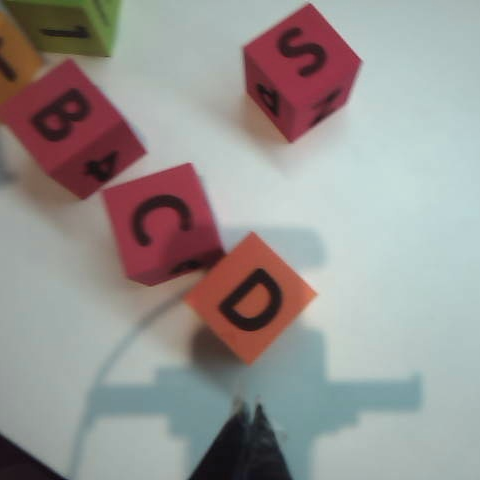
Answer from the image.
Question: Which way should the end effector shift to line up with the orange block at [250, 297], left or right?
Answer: left

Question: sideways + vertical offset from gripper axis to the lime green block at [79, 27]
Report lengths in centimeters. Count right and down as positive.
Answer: [-12.9, -4.5]

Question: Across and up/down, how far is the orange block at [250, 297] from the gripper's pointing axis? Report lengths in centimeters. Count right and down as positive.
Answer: [-1.6, 6.8]

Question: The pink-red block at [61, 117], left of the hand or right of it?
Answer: left

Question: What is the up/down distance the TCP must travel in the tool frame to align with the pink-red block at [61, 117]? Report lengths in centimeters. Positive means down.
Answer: -0.7

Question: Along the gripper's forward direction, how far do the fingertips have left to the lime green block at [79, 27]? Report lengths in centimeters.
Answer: 24.6

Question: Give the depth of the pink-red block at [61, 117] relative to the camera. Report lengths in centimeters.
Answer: 25.0

